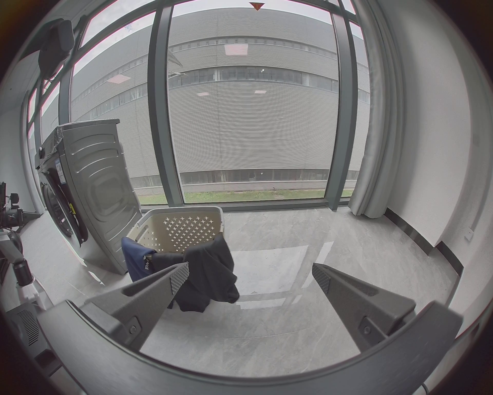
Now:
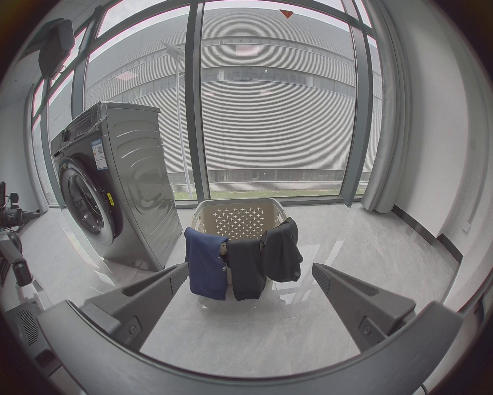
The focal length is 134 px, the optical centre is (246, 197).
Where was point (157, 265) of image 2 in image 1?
[119, 268]
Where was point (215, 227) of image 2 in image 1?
[168, 235]
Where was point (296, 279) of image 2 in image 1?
[231, 301]
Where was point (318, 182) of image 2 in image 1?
[298, 185]
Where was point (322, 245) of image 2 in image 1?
[290, 257]
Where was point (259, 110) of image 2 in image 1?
[226, 110]
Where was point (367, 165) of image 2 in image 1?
[353, 164]
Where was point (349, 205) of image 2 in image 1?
[334, 209]
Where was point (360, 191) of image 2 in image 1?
[347, 193]
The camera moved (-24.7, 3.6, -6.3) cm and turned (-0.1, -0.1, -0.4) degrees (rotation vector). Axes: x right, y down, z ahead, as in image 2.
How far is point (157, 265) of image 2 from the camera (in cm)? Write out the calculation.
In image 1: (119, 268)
Lens distortion: too large to triangulate
Estimated depth: about 58.1 cm
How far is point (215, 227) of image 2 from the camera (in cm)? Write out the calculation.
In image 1: (168, 235)
Lens distortion: too large to triangulate
Estimated depth: about 69.6 cm
